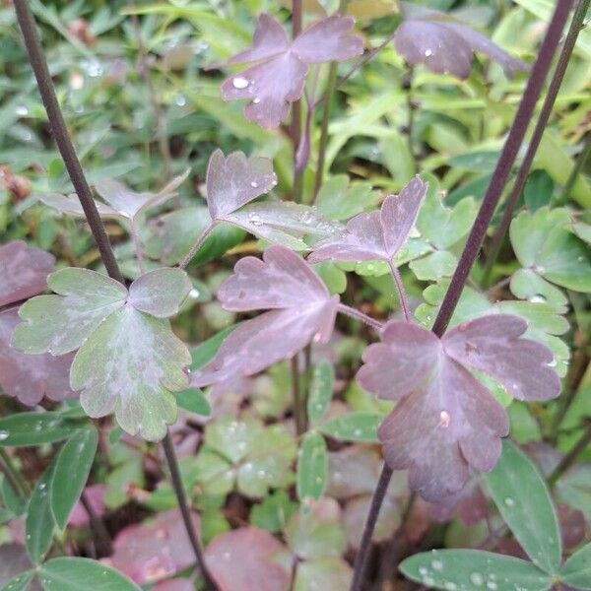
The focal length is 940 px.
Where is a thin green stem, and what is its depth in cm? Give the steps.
Pixel: (297, 399)
Opposite edges: (294, 356), (300, 434)
Apparent size = sqrt((300 - 294)^2 + (434 - 356)^2) = 78 px
Real size ≈ 3.1 cm
Distance from the camera = focal length * real size / apparent size = 940 * 3.1 / 78 = 37.4 cm
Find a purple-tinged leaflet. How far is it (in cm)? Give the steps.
Pixel: (452, 395)
Opposite edges: (385, 458), (525, 326)
Apparent size = sqrt((525 - 385)^2 + (458 - 326)^2) = 192 px
Real size ≈ 4.4 cm
Distance from the camera = focal length * real size / apparent size = 940 * 4.4 / 192 = 21.5 cm
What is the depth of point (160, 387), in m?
0.228
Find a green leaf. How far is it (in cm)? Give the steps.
Pixel: (526, 507)
Opposite edges: (503, 441), (555, 572)
Apparent size = sqrt((555 - 503)^2 + (572 - 441)^2) = 141 px
Real size ≈ 4.2 cm
Distance from the camera = focal length * real size / apparent size = 940 * 4.2 / 141 = 28.0 cm
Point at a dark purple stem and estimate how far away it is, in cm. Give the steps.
Pixel: (370, 528)
Opposite edges: (353, 590), (387, 465)
Apparent size = sqrt((387 - 353)^2 + (590 - 465)^2) = 130 px
Real size ≈ 3.6 cm
Distance from the camera = focal length * real size / apparent size = 940 * 3.6 / 130 = 26.0 cm
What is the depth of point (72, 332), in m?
0.230
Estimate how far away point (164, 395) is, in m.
0.228
